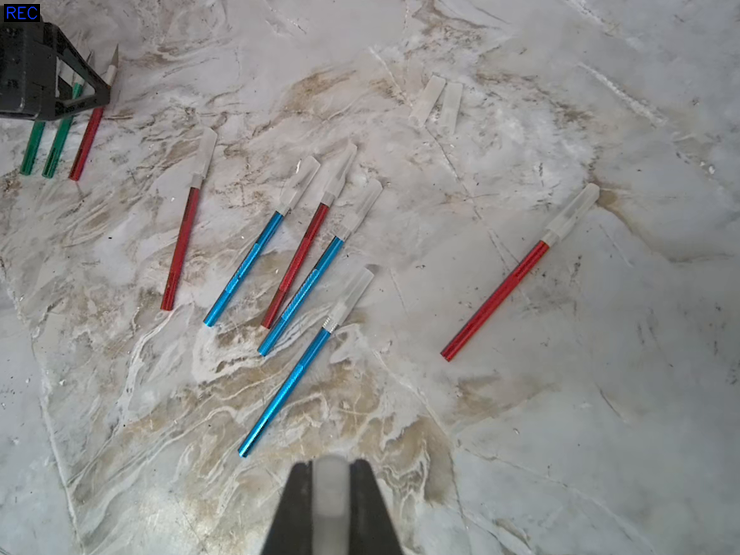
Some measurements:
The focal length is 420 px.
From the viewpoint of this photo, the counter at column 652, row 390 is 10.4 inches away.
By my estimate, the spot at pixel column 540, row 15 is 13.0 inches from the camera.
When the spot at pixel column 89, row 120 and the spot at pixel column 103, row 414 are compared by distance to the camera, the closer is the spot at pixel column 103, row 414.
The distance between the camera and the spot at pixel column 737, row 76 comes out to 11.7 inches.
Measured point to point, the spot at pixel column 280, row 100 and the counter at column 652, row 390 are 12.6 inches apart.
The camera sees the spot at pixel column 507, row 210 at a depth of 11.7 inches.
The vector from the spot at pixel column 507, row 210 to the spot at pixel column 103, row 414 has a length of 12.7 inches.
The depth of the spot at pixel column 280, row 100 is 13.7 inches.
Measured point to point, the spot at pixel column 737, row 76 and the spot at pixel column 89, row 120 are 20.3 inches apart.
